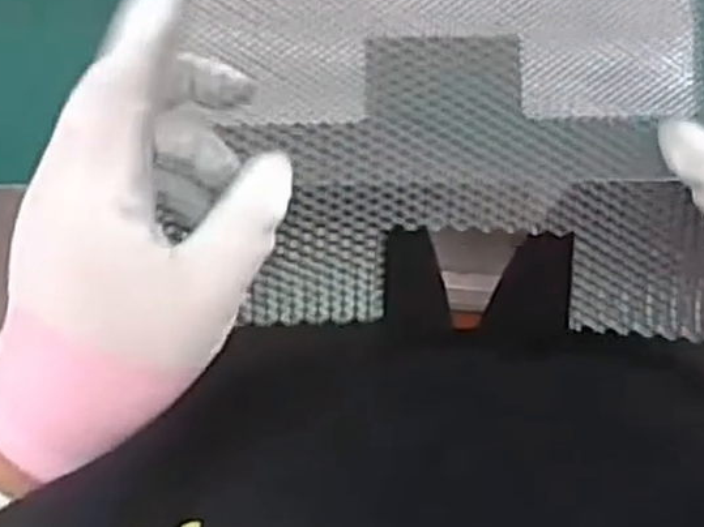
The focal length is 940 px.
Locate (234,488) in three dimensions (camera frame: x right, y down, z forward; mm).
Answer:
(-33, 69, 326)

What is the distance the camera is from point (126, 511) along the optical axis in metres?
0.325

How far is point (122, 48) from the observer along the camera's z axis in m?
0.330

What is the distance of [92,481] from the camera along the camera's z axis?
1.095 feet

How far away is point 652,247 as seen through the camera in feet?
1.223

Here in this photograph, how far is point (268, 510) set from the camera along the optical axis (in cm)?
31.7

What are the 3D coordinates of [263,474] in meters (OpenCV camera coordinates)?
(-0.025, 0.066, 0.329)

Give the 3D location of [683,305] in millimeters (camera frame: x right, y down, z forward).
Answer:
(137, 18, 376)

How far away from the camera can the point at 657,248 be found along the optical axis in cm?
37.2

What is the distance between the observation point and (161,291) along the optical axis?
1.139 ft

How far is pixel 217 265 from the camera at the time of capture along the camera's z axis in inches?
13.88

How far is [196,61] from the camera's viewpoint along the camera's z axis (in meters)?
0.358
